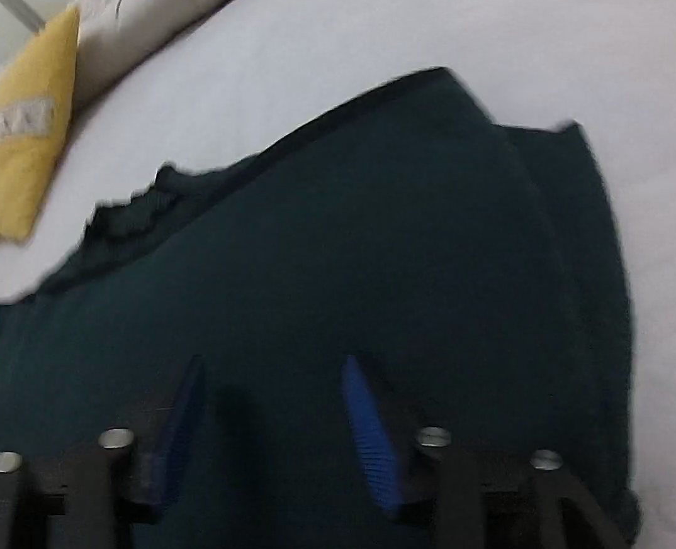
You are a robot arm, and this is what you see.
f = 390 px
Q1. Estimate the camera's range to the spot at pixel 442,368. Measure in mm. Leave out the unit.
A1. 134

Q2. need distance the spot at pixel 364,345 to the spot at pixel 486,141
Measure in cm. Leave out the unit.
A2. 11.0

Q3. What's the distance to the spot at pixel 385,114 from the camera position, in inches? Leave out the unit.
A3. 8.1

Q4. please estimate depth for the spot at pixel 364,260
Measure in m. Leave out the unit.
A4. 0.167

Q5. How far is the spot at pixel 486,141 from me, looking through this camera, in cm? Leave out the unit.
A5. 16.8

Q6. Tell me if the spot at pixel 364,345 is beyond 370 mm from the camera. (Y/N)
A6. N

